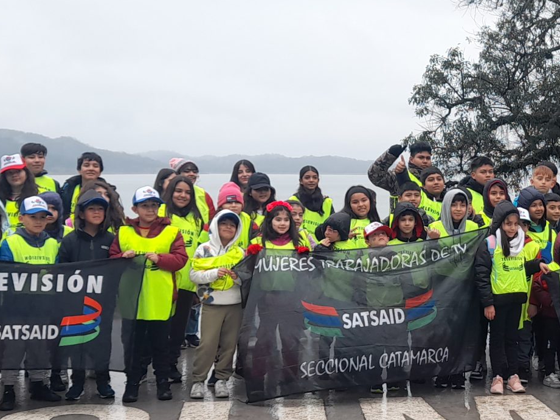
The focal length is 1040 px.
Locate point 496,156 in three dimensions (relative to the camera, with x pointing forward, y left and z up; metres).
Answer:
(20.36, -4.29, 1.07)

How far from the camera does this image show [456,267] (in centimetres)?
786

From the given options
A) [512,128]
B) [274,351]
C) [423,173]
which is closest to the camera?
[274,351]

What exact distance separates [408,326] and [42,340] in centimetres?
260

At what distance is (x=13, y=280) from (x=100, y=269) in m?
0.59

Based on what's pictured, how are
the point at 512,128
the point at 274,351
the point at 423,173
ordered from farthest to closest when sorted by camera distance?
the point at 512,128 > the point at 423,173 > the point at 274,351

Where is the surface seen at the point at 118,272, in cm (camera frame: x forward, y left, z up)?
(772, 114, -45)

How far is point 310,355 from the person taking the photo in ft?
24.5

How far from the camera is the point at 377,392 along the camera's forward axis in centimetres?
771

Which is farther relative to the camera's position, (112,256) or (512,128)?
(512,128)

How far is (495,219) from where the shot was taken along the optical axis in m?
7.66

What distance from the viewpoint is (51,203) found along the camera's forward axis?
811 cm

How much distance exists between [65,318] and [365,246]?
7.34 feet

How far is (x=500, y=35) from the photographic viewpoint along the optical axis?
2000 cm

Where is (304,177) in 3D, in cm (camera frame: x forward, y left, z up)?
(974, -23, 30)

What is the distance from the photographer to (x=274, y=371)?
291 inches

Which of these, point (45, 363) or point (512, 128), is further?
point (512, 128)

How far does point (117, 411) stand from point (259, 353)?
1.03 metres

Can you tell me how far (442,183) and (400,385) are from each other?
2284 millimetres

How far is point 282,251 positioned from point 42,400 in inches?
79.0

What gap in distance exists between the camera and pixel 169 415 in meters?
7.11

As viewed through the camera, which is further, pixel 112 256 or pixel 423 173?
pixel 423 173

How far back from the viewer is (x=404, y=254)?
7.81 meters
